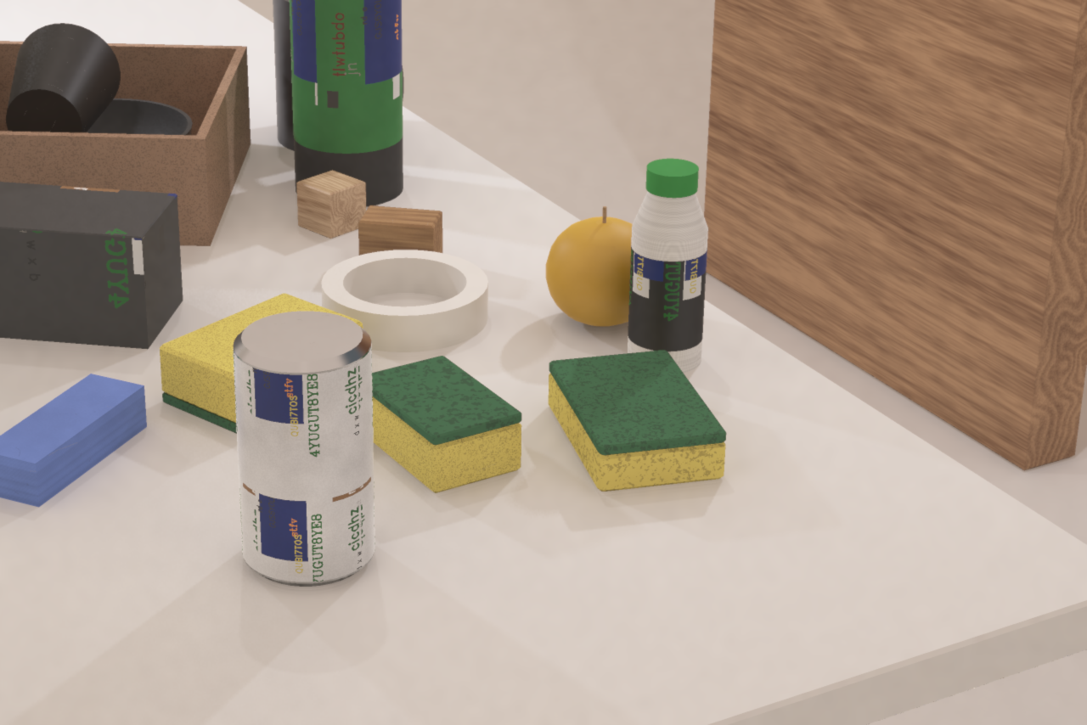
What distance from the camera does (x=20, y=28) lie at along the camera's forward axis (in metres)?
1.934

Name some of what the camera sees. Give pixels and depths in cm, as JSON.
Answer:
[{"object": "block", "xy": [330, 204], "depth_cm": 150.8}]

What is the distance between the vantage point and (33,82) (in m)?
1.512

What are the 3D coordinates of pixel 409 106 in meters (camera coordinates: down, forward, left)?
(-0.415, 3.686, 0.217)

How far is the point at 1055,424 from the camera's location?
2569mm

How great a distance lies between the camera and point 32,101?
151.0 cm

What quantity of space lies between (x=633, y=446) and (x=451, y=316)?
0.206 meters

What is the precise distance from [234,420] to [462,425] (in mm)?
141

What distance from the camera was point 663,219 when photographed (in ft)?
4.271

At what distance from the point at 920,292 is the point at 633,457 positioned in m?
1.531

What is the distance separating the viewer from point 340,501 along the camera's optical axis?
1.096 metres

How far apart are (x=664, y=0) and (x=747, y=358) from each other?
117.36 inches

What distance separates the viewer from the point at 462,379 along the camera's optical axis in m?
1.247

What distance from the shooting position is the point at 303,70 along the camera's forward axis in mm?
1540

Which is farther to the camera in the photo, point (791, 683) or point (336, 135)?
point (336, 135)

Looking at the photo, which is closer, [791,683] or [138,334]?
[791,683]

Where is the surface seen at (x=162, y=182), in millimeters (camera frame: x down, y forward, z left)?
(-117, 1486, 249)

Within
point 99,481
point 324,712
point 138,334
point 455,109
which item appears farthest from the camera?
point 455,109
